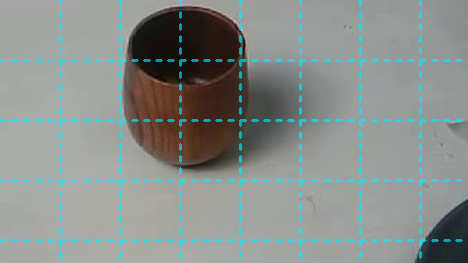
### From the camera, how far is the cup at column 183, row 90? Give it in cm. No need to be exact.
around 36 centimeters

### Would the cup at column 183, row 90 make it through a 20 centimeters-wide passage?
yes

